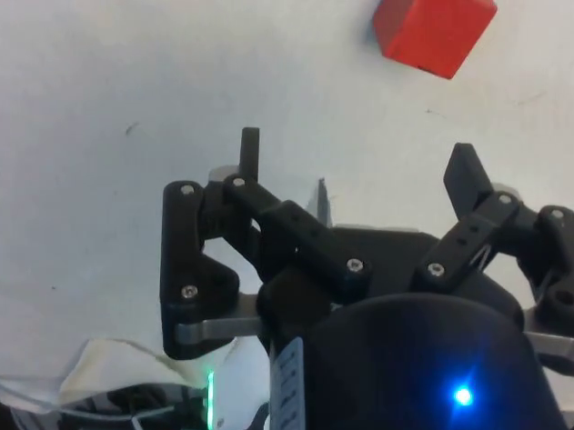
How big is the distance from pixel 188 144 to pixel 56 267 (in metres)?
0.196

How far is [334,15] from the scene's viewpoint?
36.7 cm

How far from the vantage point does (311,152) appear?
0.444m

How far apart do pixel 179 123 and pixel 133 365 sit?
323 millimetres

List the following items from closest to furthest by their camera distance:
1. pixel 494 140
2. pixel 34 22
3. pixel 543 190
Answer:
pixel 34 22, pixel 494 140, pixel 543 190

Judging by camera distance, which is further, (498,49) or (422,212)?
(422,212)

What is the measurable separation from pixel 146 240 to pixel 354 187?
0.194m

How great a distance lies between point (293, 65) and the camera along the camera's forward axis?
0.391 meters

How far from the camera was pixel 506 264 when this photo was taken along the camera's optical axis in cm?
54.9

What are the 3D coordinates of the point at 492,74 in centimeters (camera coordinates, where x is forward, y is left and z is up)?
(40.3, -14.8, 10.1)

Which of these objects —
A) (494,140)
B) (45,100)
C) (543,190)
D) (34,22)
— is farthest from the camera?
(543,190)

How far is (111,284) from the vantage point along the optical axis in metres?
0.543

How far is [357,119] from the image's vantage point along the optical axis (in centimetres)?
42.4

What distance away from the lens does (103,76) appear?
0.392m

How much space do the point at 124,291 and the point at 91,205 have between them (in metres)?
0.114

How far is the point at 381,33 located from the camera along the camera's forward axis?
0.353 meters

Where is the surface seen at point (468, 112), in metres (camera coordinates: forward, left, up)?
(0.424, -0.138, 0.078)

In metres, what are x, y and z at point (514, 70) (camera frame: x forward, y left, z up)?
(0.401, -0.163, 0.103)

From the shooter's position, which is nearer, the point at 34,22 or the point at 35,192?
the point at 34,22

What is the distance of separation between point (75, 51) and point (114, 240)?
18.3 centimetres

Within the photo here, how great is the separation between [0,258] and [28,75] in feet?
0.665

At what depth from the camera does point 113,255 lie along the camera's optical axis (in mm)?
516

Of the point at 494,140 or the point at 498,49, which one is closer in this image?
the point at 498,49
